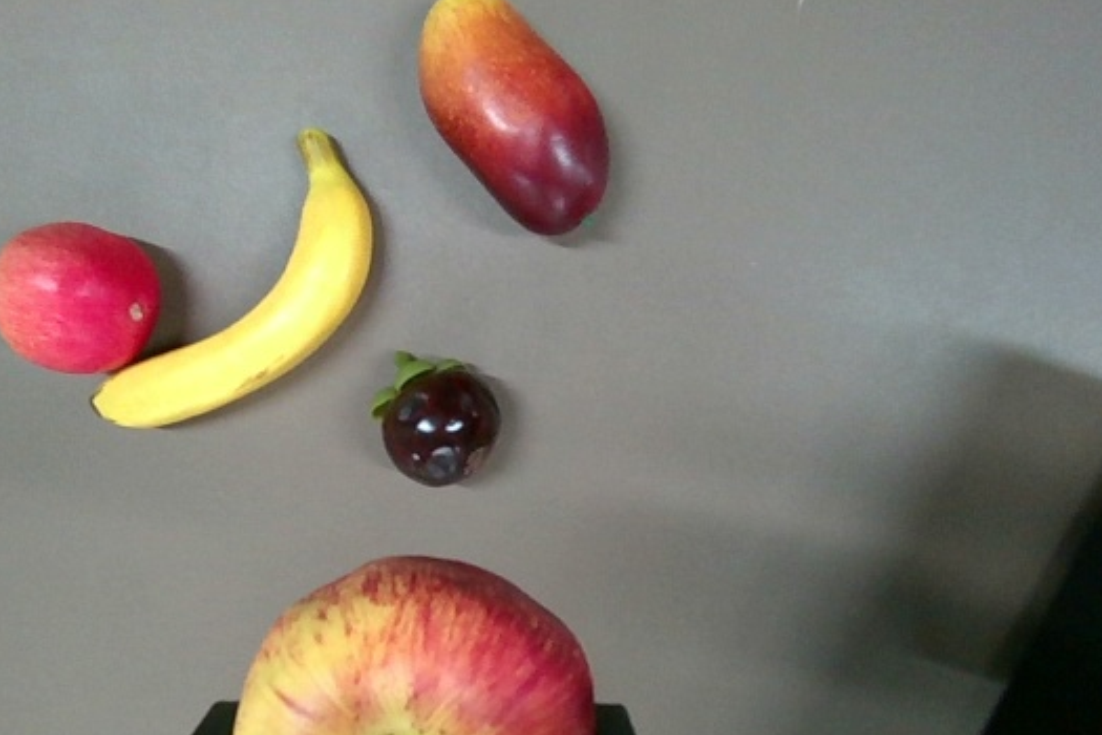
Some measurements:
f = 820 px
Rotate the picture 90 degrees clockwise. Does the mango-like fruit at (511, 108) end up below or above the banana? Below
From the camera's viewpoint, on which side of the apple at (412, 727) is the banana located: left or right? Left
